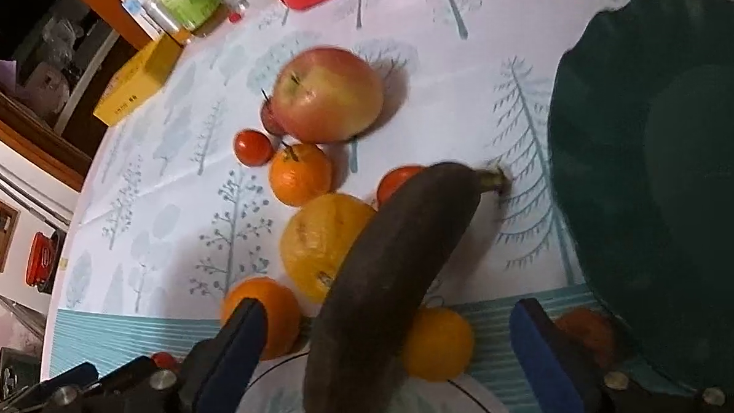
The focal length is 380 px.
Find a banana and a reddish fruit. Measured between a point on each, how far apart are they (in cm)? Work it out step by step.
Banana: pixel (388, 289), depth ≈ 13.6 cm
Reddish fruit: pixel (587, 328), depth ≈ 11.9 cm
Offset in the image plane ≈ 7.5 cm
Depth offset = 13.6 - 11.9 = 1.7 cm
Distance = sqrt(offset in the image plane^2 + depth offset^2) = sqrt(7.5^2 + 1.7^2) = 7.7 cm
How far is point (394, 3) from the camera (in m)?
0.31
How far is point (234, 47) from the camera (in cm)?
41.5
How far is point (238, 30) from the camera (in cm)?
43.7
